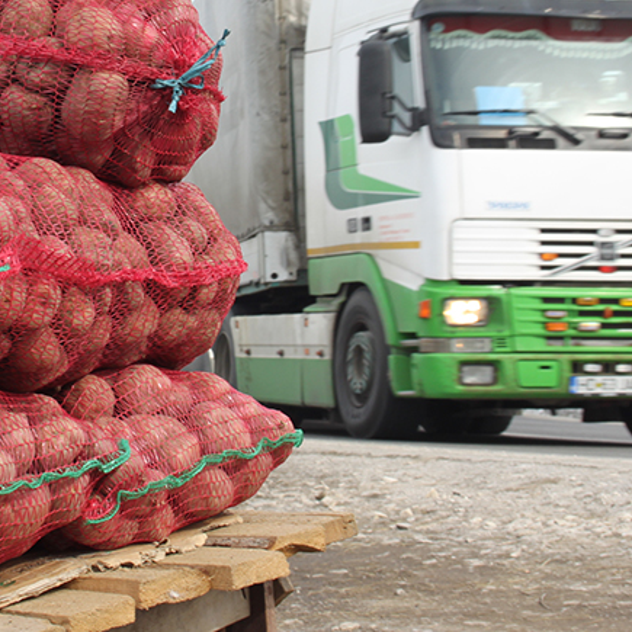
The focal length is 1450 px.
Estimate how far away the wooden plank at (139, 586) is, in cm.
362.3
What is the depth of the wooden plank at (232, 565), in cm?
387.3
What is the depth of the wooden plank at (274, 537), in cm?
418.4
